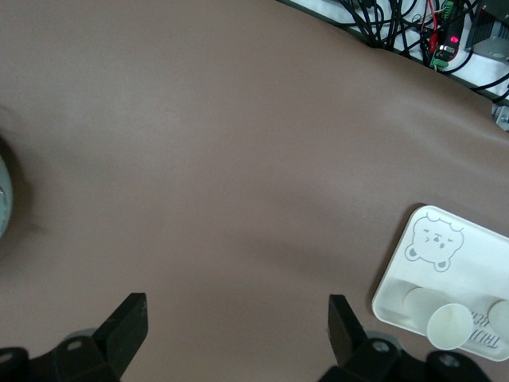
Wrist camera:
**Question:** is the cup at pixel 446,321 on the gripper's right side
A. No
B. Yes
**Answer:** B

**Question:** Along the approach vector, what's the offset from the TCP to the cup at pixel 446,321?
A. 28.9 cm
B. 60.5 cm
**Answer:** A

